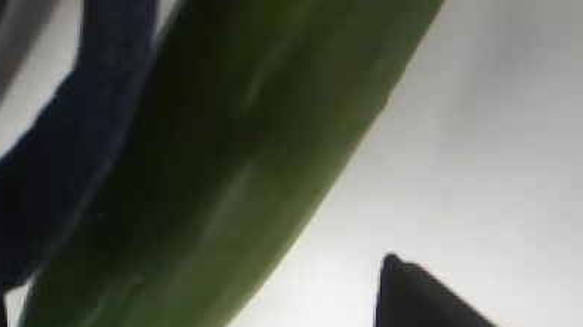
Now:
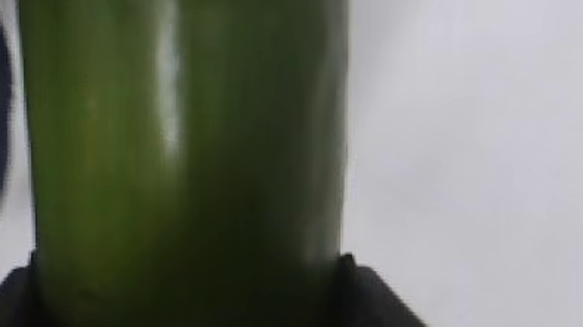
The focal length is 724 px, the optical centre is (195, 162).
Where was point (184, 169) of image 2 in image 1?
moved
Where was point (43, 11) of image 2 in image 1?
moved
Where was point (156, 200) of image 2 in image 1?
moved
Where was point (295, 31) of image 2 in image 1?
moved
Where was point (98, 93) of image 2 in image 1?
moved
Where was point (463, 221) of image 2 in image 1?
out of view
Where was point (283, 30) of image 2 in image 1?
moved
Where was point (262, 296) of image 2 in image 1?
moved
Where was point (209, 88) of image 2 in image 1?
moved
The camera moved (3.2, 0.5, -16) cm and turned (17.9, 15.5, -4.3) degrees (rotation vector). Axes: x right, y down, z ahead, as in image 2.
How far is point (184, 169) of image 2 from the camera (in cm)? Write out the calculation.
Match in image 1: it moved, so can't triangulate
Estimated depth: about 8.8 cm
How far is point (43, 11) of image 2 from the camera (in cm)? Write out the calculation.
Match in image 1: it moved, so can't triangulate
Estimated depth: about 8.9 cm
